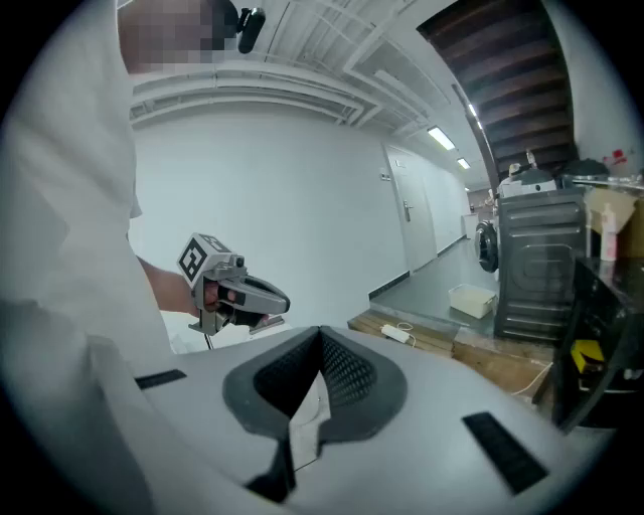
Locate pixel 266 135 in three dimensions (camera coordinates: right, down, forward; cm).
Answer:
(-51.0, -110.9, 112.9)

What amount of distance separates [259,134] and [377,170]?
145.7 cm

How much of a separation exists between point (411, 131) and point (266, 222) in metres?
2.74

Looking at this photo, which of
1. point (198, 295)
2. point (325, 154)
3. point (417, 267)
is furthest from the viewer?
point (417, 267)

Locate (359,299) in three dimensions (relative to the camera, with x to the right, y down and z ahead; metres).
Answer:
(0.405, 0.456, 1.591)

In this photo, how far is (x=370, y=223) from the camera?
1.68 meters

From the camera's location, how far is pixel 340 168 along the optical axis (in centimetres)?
149.4

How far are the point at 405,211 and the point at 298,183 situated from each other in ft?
5.23

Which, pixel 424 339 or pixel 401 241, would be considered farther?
pixel 401 241

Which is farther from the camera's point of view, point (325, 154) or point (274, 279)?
point (325, 154)

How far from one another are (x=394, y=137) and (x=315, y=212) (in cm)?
215.0

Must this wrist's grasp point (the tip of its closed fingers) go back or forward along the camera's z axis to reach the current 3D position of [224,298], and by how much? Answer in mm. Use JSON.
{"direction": "forward", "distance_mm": 98}

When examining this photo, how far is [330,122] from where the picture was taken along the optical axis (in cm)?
144.6

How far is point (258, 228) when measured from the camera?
113.3cm

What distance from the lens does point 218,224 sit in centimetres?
99.7

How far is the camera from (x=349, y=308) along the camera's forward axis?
5.009ft

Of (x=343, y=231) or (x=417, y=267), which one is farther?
(x=417, y=267)

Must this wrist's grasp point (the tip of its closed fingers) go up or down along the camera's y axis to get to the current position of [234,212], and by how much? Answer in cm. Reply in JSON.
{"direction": "up", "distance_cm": 39.1}

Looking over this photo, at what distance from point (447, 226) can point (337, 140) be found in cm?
293.7

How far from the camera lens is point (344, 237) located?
150.3 cm

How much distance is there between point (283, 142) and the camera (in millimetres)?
1206

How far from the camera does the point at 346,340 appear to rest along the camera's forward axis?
8.4cm

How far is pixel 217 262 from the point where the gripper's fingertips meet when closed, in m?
0.18

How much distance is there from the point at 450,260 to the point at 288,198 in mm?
2675

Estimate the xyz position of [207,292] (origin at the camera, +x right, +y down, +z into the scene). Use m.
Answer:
(-0.171, 0.053, 0.195)

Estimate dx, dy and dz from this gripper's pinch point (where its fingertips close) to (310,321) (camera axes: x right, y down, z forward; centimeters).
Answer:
(-10.0, 53.2, 121.7)

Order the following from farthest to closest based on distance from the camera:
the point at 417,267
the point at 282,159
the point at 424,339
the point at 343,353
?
1. the point at 417,267
2. the point at 282,159
3. the point at 424,339
4. the point at 343,353
